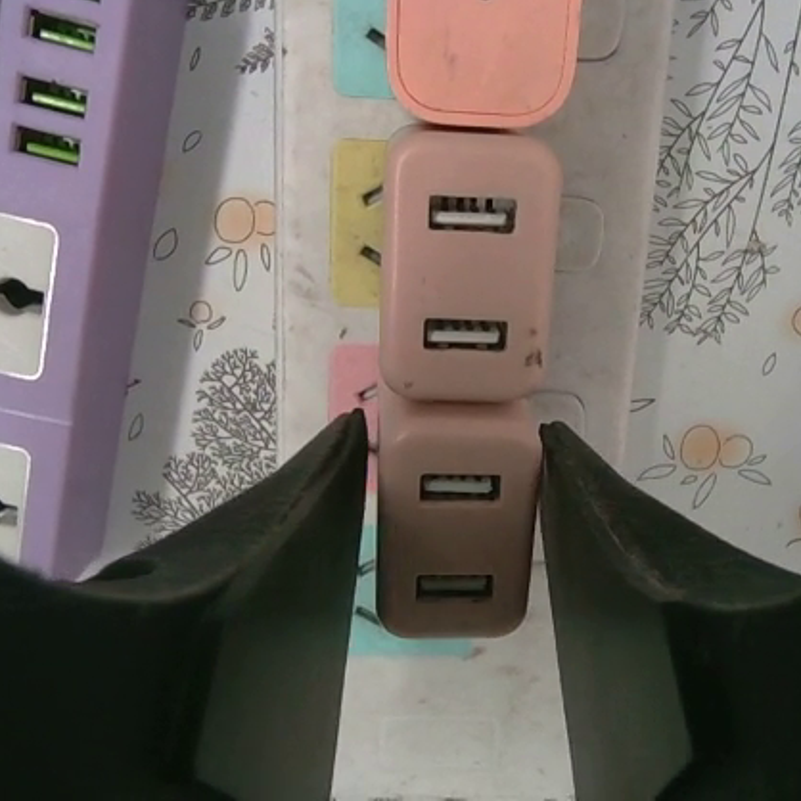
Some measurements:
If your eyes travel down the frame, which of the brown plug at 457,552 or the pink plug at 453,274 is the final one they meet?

the brown plug

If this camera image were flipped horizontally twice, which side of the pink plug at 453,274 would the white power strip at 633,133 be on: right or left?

right

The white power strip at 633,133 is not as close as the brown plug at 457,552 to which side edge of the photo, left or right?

left

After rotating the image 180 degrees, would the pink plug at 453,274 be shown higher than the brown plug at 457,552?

no

